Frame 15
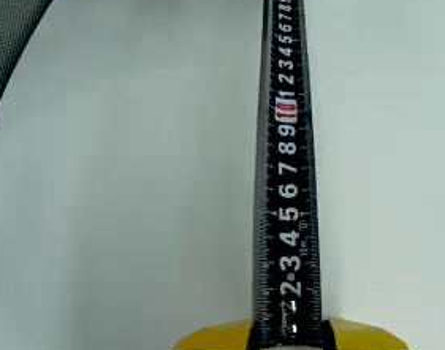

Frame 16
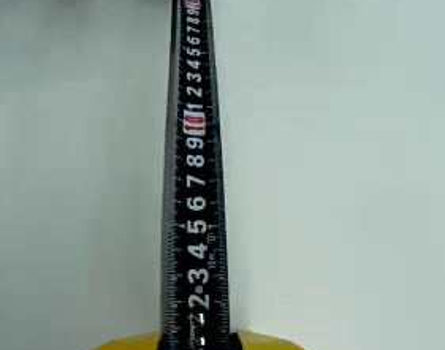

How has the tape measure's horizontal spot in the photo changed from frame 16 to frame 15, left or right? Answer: right
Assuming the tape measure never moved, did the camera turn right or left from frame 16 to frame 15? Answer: left
